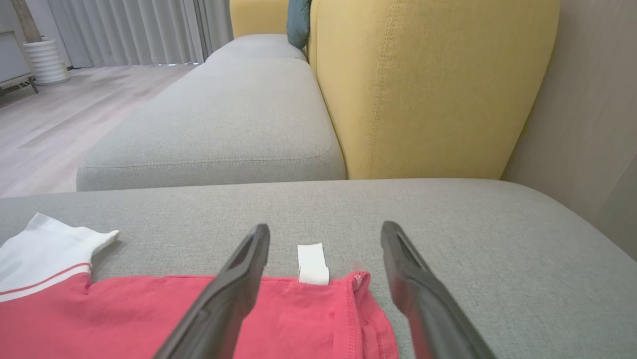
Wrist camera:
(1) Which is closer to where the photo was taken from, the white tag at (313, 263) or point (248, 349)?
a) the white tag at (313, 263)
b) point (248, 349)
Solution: b) point (248, 349)
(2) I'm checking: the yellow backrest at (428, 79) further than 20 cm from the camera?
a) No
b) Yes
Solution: b) Yes
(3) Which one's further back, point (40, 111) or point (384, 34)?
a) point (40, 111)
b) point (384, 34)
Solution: a) point (40, 111)
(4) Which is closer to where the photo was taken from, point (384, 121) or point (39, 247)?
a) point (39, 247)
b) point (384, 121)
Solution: a) point (39, 247)
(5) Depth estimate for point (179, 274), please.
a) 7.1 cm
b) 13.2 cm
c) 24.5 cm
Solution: c) 24.5 cm
